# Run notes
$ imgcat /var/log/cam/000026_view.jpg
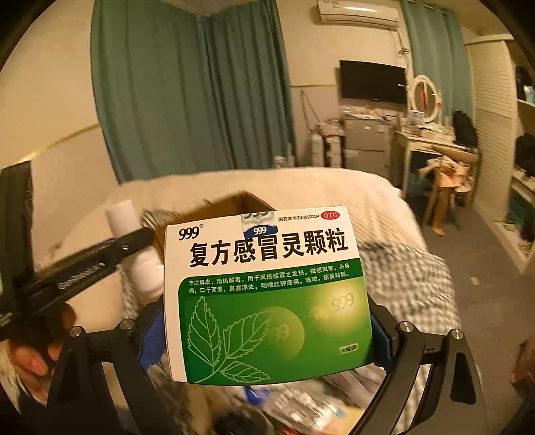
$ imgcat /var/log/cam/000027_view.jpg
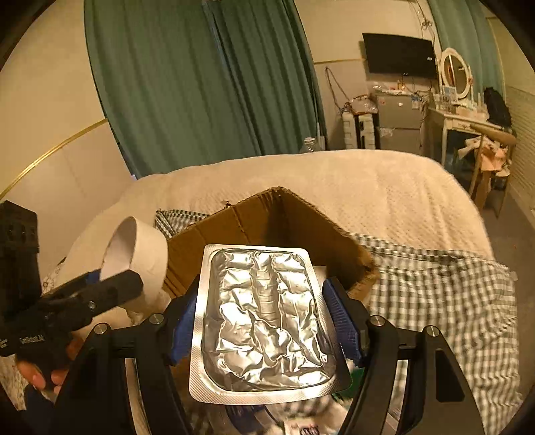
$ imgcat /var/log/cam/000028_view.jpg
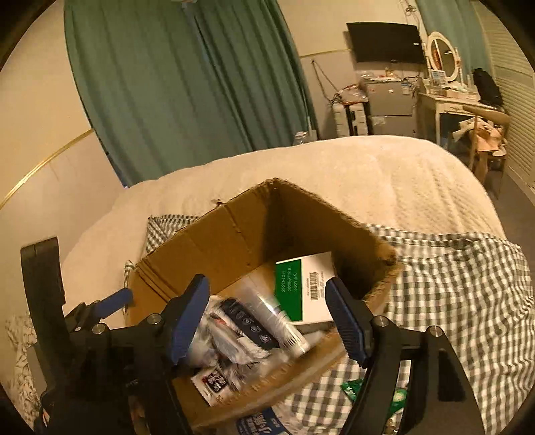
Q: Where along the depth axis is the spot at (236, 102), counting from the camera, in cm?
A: Roughly 207.0 centimeters.
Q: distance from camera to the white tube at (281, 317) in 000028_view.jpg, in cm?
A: 19.7 centimeters or so.
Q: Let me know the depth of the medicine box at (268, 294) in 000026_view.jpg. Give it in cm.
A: Somewhere near 8.2 centimeters.
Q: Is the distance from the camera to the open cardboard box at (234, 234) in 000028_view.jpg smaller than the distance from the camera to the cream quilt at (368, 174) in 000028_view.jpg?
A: yes
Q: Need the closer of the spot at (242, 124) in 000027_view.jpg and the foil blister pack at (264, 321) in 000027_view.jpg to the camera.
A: The nearer one is the foil blister pack at (264, 321) in 000027_view.jpg.
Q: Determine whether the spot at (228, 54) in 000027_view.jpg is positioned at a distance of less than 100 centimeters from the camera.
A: no
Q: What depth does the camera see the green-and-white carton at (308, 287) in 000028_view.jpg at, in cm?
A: Close to 22.2 centimeters.
